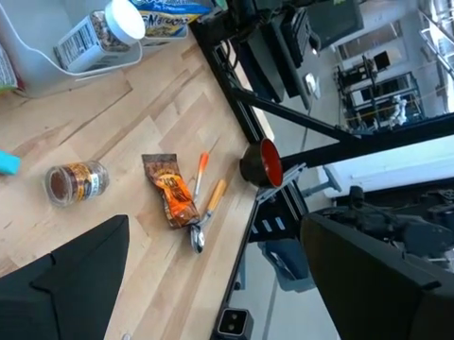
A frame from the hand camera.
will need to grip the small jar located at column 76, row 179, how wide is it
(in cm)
~3.9 cm.
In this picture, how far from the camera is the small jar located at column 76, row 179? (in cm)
~30.1 cm.
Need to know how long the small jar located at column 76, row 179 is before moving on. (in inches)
~2.5 in.
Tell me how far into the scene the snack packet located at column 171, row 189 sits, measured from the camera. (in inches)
~18.0 in.
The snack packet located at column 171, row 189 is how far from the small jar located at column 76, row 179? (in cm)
~17.9 cm.
